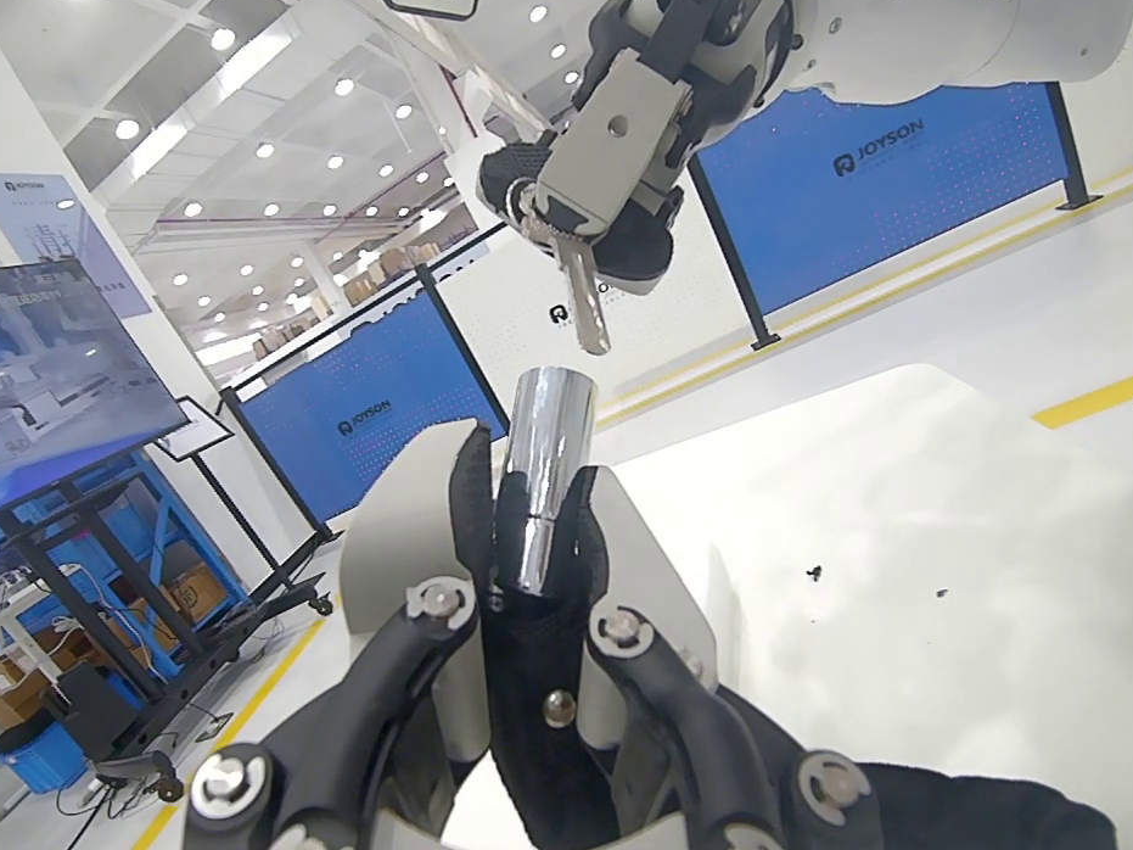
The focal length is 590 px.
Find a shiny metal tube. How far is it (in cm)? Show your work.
Position in the image: (553, 404)
Endpoints: (528, 593), (559, 368)
Apparent span = √((559 - 528)² + (593 - 368)²) = 227 px
True span ≈ 5.2 cm
Depth = focal length · true span / apparent span = 590 · 5.2 / 227 = 13.5 cm
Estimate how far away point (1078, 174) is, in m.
2.321
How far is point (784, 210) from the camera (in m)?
2.650
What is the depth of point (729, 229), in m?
2.725
